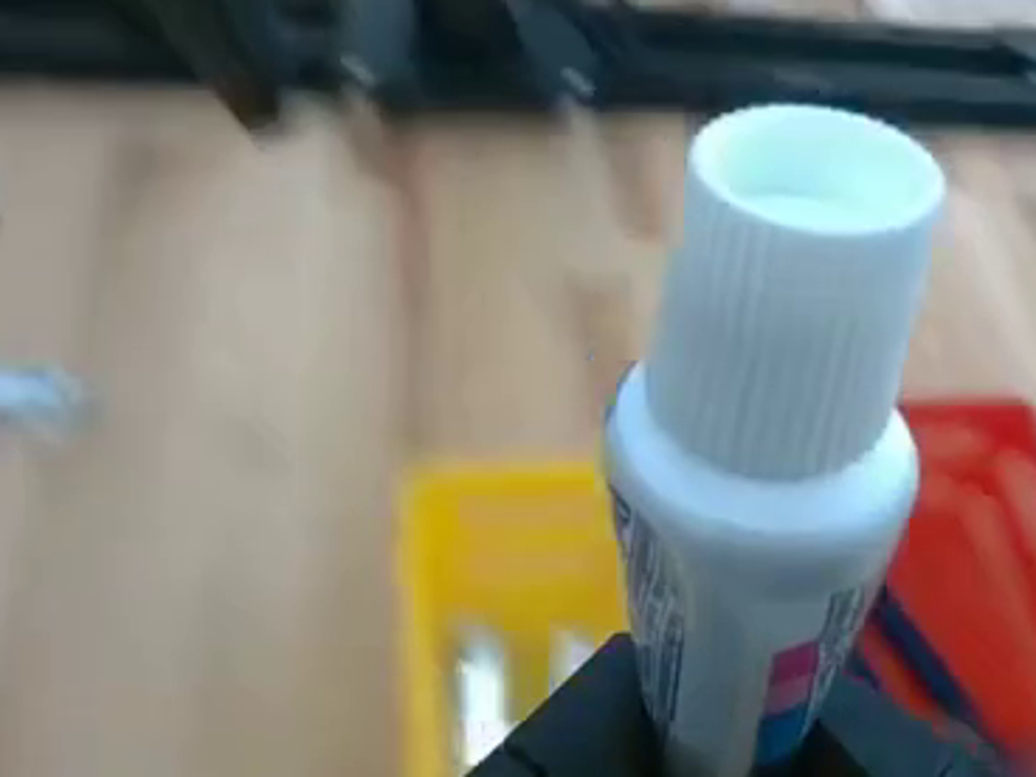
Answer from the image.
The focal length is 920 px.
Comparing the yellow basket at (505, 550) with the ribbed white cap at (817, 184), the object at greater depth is the yellow basket.
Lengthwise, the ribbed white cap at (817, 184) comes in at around 2 cm.
